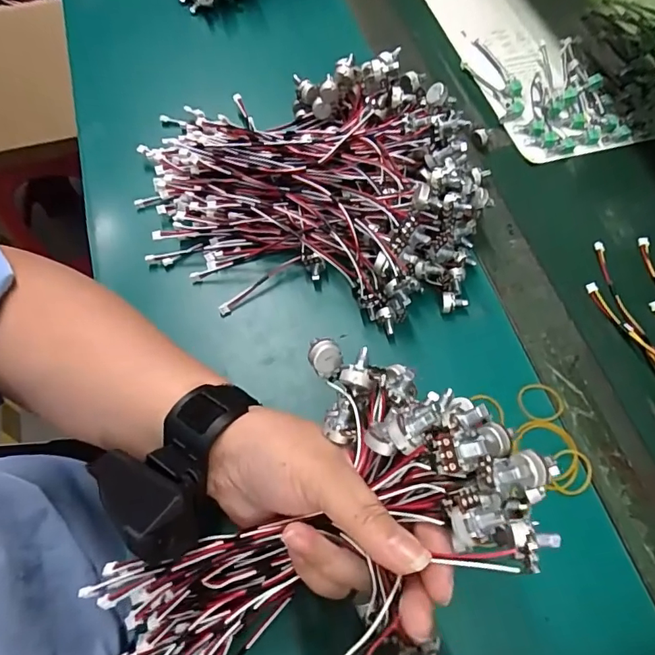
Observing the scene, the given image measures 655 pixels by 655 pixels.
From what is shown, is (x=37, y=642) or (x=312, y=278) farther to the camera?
(x=312, y=278)

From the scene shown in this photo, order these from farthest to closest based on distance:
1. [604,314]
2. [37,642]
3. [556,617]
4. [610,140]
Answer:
[610,140], [604,314], [556,617], [37,642]

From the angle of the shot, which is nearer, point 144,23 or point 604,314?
point 604,314

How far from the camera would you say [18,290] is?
0.314m

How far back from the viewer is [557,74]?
0.506 metres

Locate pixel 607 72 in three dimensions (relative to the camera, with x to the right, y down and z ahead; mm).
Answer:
(290, -263, 507)

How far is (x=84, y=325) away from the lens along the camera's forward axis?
0.980 feet

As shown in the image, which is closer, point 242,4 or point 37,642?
point 37,642

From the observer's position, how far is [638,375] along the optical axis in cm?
36.7

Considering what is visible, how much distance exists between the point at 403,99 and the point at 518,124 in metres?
0.161

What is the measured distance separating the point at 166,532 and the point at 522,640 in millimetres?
218

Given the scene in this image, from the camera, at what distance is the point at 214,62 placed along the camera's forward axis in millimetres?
505

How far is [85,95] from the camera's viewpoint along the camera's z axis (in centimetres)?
48.9

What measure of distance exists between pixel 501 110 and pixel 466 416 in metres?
0.388

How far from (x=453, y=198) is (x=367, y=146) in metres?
0.075

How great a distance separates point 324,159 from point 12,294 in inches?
9.02

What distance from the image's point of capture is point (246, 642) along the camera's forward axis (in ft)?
0.848

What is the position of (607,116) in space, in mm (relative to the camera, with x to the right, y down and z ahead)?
(272, -204, 475)

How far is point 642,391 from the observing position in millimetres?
362

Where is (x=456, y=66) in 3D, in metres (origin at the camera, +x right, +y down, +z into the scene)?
(0.136, -0.274, 0.519)

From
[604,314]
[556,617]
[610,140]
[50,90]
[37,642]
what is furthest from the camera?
[50,90]

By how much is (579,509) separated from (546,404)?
0.238 feet

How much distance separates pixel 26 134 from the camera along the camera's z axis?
64.5 cm
